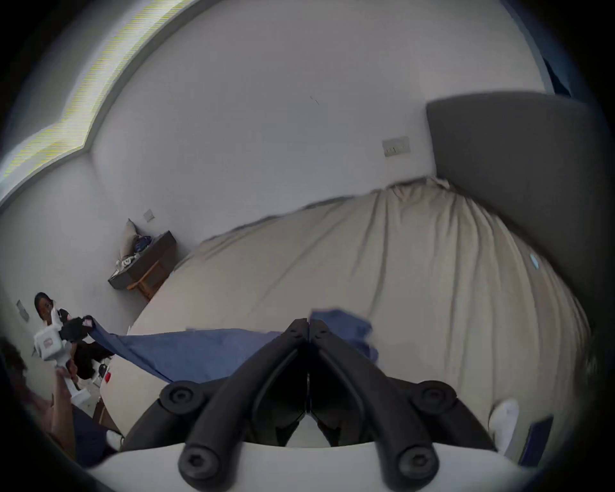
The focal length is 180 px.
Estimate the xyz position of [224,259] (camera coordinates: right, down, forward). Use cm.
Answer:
(-47.8, 7.6, 97.7)

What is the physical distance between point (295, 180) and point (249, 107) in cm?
57.0

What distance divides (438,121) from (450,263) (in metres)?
0.809

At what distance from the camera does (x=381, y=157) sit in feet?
3.181

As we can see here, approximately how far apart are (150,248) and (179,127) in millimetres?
1036

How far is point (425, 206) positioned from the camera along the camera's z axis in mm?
728

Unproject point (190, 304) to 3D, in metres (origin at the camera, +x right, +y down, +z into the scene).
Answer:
(-0.557, 0.273, 0.722)

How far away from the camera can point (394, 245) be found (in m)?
0.593

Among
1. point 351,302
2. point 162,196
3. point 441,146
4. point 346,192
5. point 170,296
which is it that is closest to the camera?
point 351,302

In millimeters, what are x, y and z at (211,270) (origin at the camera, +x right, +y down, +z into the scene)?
(-532, 134, 921)

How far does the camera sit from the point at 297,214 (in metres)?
1.163

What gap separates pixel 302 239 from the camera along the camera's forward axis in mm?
860

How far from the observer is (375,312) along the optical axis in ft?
1.359

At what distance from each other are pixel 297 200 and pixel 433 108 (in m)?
1.026

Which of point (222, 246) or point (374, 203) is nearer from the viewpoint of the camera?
point (374, 203)

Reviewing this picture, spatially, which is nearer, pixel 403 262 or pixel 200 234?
pixel 403 262

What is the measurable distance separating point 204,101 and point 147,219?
4.355 ft

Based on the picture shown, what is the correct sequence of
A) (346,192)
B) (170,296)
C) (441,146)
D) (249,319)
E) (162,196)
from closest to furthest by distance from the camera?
1. (249,319)
2. (441,146)
3. (170,296)
4. (346,192)
5. (162,196)

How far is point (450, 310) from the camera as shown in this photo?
32.6 centimetres

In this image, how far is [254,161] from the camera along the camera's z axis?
106.9 cm

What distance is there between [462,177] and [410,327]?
819mm

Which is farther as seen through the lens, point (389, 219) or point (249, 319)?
point (389, 219)

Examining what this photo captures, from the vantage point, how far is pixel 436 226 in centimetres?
58.2
